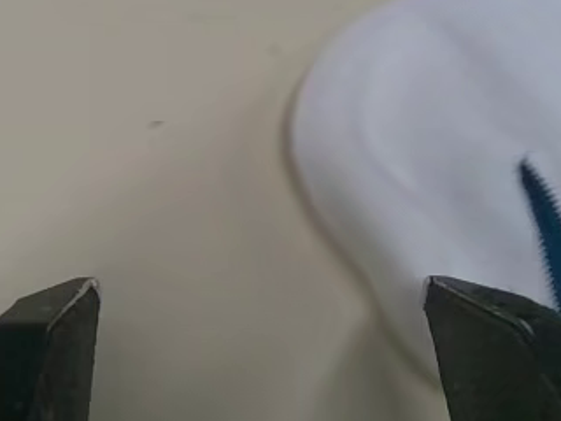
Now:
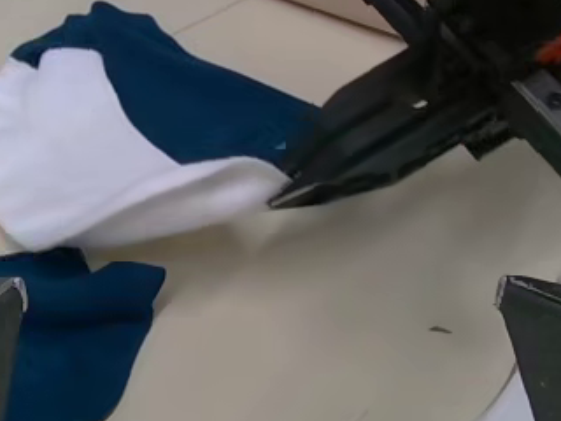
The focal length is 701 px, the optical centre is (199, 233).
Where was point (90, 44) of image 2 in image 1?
out of view
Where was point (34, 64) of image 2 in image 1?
out of view
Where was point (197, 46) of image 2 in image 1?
out of view
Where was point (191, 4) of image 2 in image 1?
out of view
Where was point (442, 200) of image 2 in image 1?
out of view
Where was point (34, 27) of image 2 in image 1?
out of view
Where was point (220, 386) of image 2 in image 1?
out of view
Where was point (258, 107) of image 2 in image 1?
out of view
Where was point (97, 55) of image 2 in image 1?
out of view
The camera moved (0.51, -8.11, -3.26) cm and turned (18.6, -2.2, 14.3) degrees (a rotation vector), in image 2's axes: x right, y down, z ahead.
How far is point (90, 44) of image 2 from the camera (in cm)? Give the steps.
Same point in image 1: out of view, so can't triangulate
Depth by eye ≈ 39.2 cm
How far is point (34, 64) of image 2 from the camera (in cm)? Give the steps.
Same point in image 1: out of view, so can't triangulate
Depth by eye ≈ 38.0 cm
